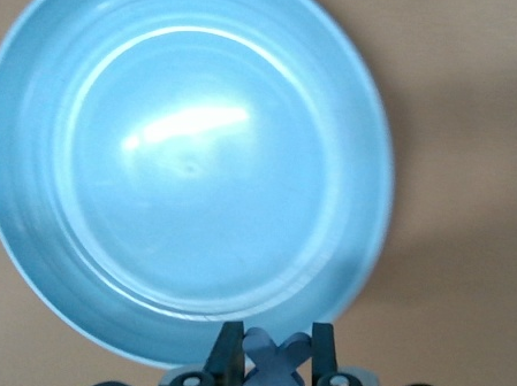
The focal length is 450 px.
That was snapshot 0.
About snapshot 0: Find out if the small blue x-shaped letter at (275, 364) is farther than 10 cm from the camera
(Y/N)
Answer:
Y
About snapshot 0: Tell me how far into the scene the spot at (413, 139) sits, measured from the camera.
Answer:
about 20.8 cm
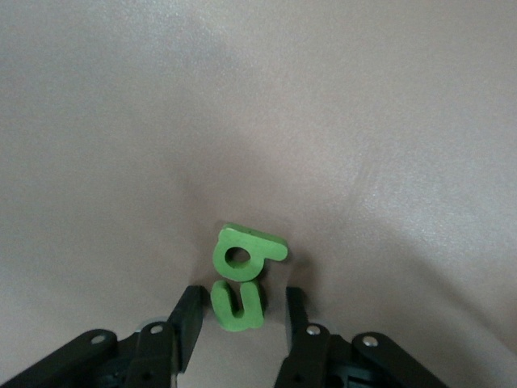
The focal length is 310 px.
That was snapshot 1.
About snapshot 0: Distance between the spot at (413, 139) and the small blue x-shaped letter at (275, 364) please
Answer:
about 12.2 cm
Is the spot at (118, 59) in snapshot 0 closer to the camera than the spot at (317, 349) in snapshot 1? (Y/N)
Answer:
N
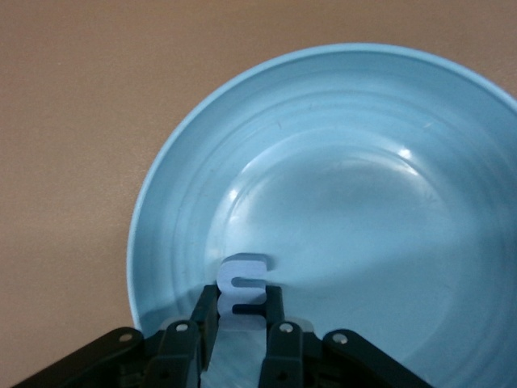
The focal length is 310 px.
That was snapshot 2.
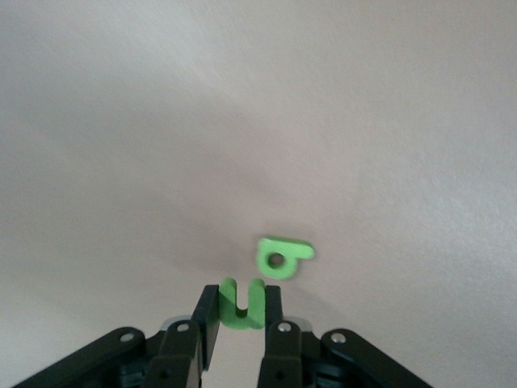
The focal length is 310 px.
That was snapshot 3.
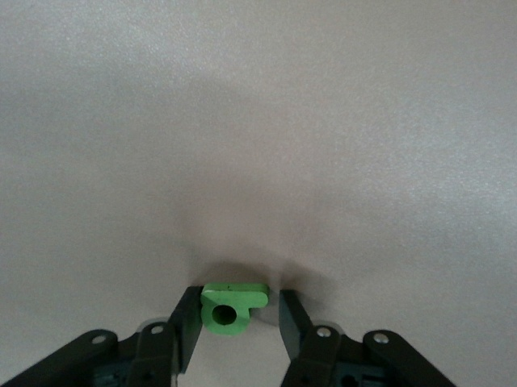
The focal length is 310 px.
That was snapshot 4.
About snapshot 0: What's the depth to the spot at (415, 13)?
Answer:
about 19.8 cm
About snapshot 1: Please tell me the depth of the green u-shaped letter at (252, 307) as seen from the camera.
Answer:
about 14.8 cm
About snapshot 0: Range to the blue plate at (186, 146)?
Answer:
about 23.2 cm
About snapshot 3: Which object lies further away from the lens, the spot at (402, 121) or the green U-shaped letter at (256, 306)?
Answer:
the spot at (402, 121)
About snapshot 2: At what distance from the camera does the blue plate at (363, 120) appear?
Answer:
about 15.3 cm
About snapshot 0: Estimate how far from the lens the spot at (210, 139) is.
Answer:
about 22.9 cm
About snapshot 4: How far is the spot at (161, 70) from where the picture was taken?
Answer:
about 13.8 cm
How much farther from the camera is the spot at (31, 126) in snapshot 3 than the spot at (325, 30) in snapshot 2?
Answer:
5.3 cm
